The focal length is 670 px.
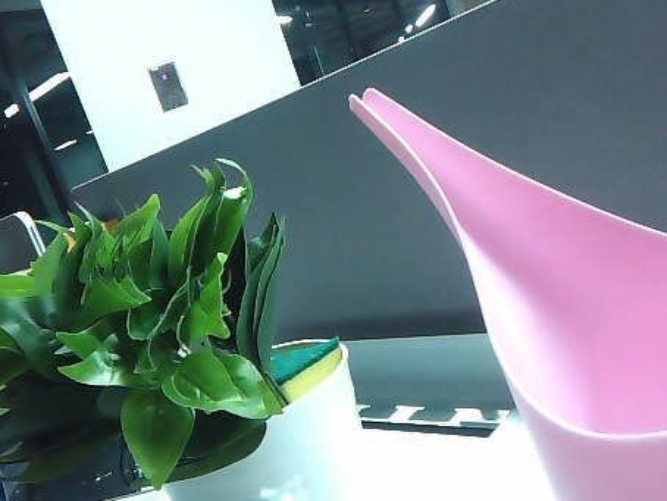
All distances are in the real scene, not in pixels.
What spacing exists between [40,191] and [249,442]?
3478 mm

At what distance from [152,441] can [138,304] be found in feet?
0.22

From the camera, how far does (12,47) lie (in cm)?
338.0

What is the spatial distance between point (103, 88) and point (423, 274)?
85.34 inches

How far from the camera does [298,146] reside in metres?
0.77

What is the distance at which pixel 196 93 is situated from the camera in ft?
8.80

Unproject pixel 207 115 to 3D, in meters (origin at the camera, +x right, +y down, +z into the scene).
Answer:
(-0.511, -0.549, 2.712)

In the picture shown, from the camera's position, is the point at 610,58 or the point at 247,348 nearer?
the point at 247,348

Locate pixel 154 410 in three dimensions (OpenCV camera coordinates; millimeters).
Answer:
(-86, 78, 323)

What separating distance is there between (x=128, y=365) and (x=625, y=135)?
42.3 centimetres

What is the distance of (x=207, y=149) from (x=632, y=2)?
539 mm

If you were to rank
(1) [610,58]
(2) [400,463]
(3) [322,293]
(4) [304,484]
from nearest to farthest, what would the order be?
(4) [304,484]
(1) [610,58]
(2) [400,463]
(3) [322,293]

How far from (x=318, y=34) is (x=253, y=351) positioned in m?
4.68

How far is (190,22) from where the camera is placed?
264.5 cm

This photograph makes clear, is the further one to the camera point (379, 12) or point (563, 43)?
point (379, 12)

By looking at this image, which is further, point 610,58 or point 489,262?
point 610,58

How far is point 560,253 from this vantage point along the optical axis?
0.29m

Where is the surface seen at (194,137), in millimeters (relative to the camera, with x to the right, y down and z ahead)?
(-183, -149, 881)

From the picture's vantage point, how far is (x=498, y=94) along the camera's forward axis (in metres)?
0.59

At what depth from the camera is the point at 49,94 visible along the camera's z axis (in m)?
3.46

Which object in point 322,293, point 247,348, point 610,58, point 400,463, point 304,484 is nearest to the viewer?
point 247,348

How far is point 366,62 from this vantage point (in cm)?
67.5

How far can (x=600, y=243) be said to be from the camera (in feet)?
0.94
